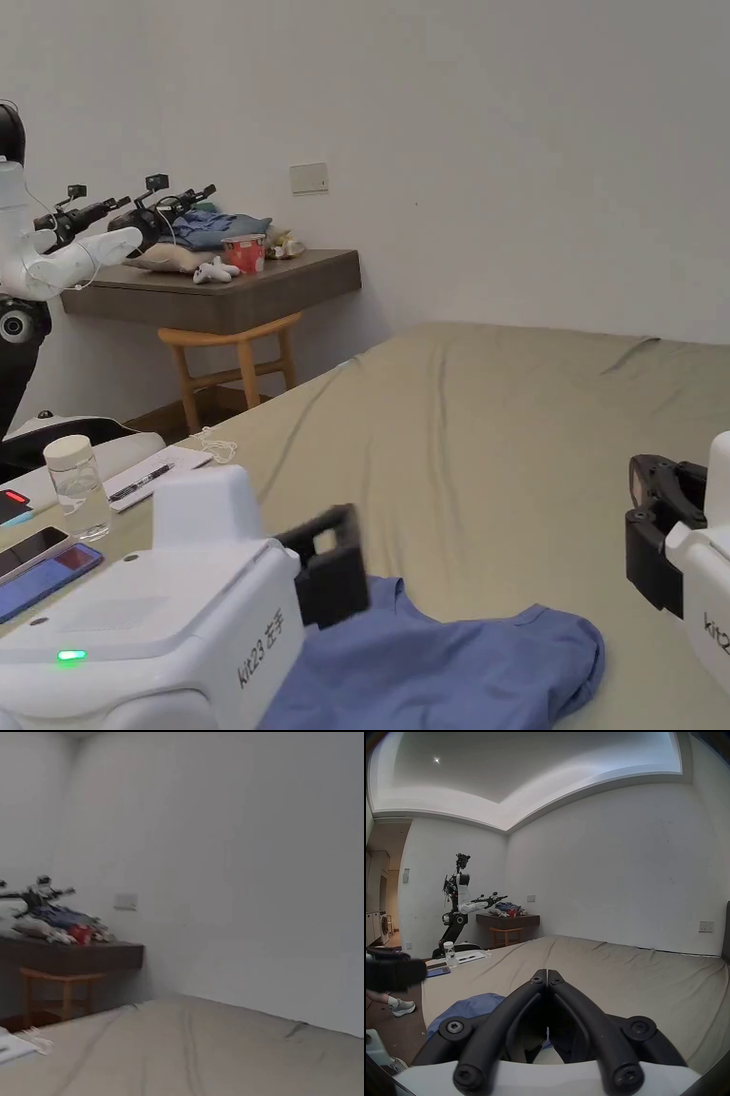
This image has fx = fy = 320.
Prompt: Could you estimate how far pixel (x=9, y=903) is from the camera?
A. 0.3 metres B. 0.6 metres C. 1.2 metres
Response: C

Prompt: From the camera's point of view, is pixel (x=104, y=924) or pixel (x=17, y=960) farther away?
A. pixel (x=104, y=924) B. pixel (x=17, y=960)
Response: A

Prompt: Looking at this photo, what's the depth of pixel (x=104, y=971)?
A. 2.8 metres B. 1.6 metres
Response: B

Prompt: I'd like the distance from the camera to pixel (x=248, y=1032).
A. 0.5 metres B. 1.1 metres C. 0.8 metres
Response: B

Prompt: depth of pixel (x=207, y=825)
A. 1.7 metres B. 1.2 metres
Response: A

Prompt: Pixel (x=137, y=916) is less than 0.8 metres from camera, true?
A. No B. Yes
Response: A

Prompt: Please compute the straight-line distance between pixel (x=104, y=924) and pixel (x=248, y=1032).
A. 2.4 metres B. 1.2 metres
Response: B

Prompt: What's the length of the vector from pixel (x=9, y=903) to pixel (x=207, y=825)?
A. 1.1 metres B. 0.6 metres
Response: A

